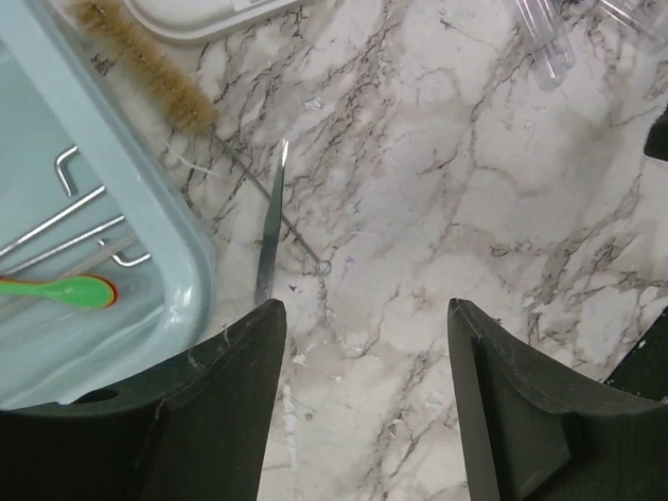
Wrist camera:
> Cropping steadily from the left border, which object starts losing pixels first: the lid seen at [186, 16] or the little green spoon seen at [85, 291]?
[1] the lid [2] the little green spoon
2
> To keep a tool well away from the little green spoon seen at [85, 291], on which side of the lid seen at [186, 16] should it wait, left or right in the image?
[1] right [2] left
1
